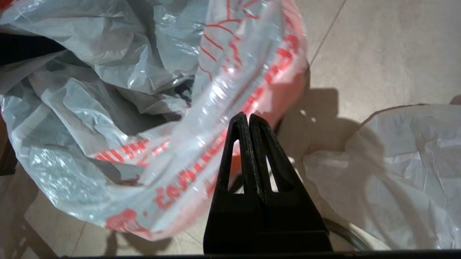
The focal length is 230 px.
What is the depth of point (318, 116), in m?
0.41
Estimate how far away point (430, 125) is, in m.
0.26
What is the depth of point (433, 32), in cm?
36.1
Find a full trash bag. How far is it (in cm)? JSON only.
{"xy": [403, 162], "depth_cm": 28.3}
